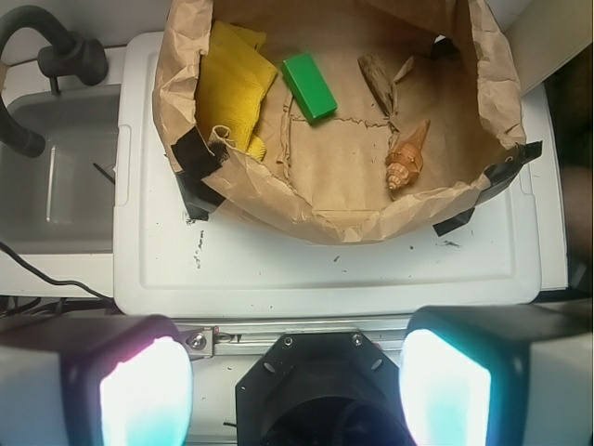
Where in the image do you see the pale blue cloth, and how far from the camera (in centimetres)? I don't see any pale blue cloth in this image.
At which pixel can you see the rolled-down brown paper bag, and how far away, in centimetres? (306, 217), 16.2 centimetres
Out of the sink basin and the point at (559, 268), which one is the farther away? the sink basin
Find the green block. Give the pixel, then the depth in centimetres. (308, 85), 27.8 centimetres
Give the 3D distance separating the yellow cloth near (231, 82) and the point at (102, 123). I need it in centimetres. ~20.4 centimetres
